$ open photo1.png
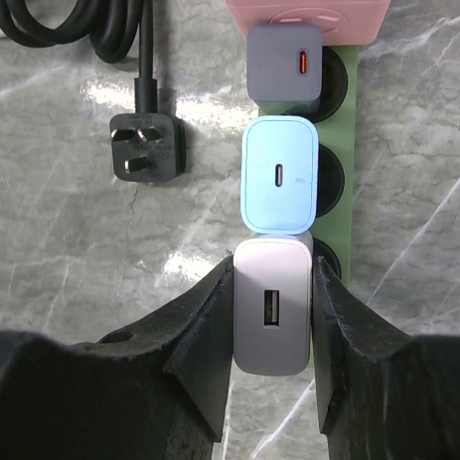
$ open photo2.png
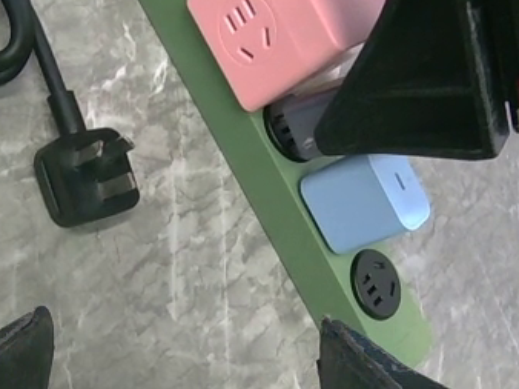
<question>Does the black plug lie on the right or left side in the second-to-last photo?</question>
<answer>left</answer>
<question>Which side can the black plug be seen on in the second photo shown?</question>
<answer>left</answer>
